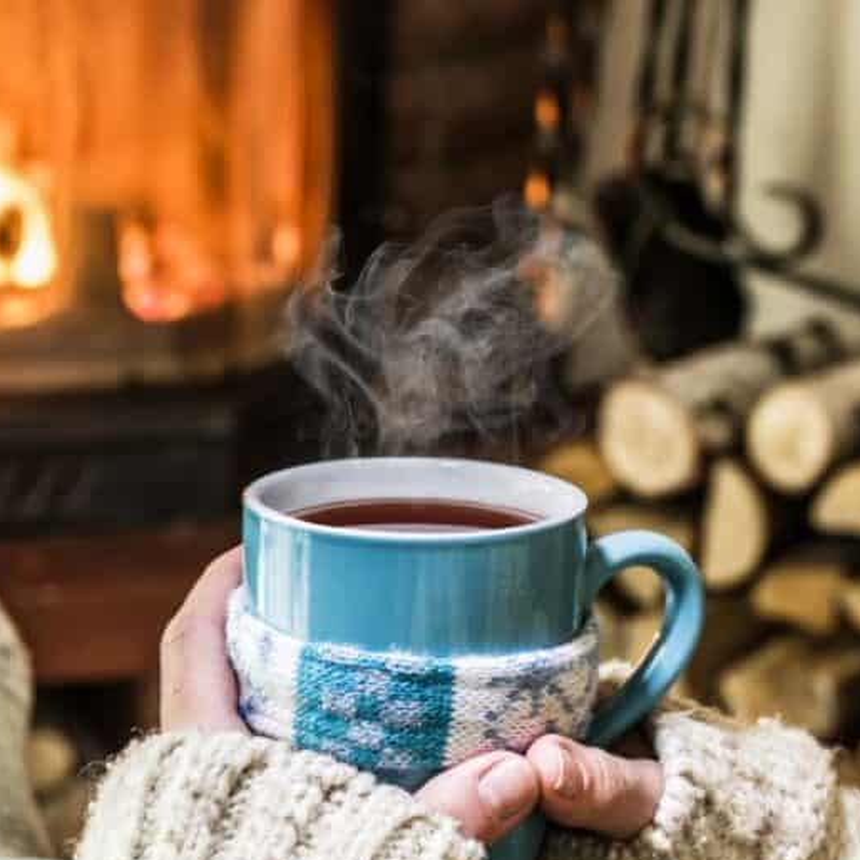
Give me the width of the teal mug at <459, 601>, please.
[1] 9.0 centimeters [2] 15.8 centimeters [3] 27.7 centimeters
Answer:
[1]
Tell me the distance from the viewpoint to the teal mug at <459, 601>.
[1] 133.3 centimeters [2] 77.8 centimeters [3] 45.4 centimeters
Answer:
[2]
How far away from the viewer does the cable knit cuff at <275, 847> sit?
[1] 42.0 centimeters [2] 148.7 centimeters [3] 79.0 centimeters
Answer:
[3]
